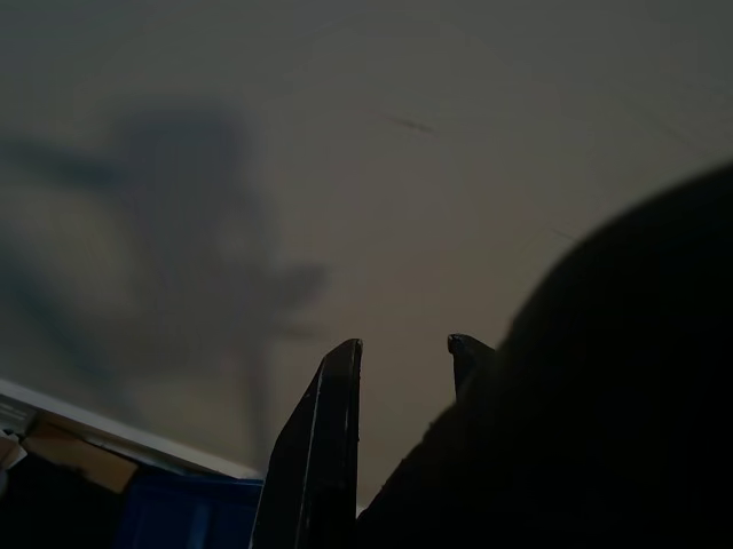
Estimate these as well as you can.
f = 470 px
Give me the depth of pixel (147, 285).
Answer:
Pixel (147, 285) sits about 29.3 cm away.
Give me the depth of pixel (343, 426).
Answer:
Pixel (343, 426) sits about 7.5 cm away.
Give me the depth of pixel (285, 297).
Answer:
Pixel (285, 297) sits about 27.1 cm away.
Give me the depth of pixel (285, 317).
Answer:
Pixel (285, 317) sits about 28.4 cm away.
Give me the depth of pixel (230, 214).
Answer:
Pixel (230, 214) sits about 23.0 cm away.
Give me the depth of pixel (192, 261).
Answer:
Pixel (192, 261) sits about 26.4 cm away.
